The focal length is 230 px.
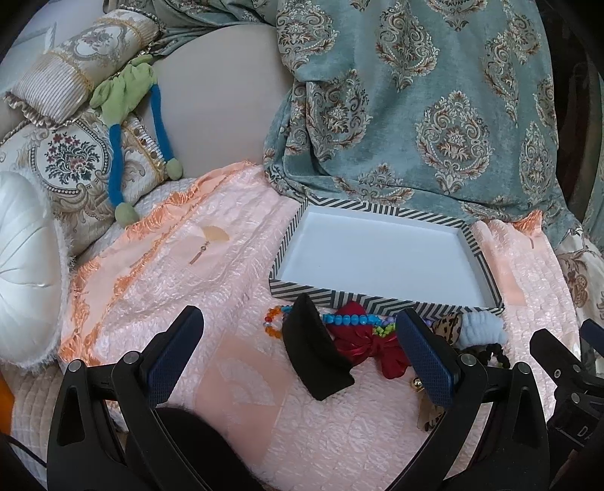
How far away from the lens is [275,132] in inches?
20.05

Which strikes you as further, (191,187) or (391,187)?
(191,187)

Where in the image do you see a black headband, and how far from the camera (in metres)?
(313, 351), 0.210 metres

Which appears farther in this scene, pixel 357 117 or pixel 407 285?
pixel 357 117

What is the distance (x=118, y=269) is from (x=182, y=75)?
0.62 meters

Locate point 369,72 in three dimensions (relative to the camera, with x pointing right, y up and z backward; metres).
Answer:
(0.164, 0.405, -0.409)

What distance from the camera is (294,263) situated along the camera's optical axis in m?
0.35

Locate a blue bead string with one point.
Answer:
(345, 320)

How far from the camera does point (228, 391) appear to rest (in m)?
0.20

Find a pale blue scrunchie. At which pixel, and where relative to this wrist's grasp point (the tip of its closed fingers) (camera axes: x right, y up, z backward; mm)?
(479, 332), offset (212, -64, -69)

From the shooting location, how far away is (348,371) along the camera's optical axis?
0.637 feet

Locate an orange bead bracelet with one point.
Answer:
[269,325]

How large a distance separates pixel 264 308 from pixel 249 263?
0.07 metres

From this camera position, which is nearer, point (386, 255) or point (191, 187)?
point (386, 255)

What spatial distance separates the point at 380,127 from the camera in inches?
18.32

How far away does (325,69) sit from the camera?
41.4cm

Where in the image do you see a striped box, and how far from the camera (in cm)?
(483, 266), 29.3 cm

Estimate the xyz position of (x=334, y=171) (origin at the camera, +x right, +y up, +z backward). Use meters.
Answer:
(0.086, 0.184, -0.536)

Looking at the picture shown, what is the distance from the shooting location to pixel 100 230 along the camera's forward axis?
0.43 meters

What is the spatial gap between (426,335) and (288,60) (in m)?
0.59

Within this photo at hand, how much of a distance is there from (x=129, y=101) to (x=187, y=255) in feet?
2.02

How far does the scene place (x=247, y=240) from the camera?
40.5 centimetres

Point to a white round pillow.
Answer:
[22,272]
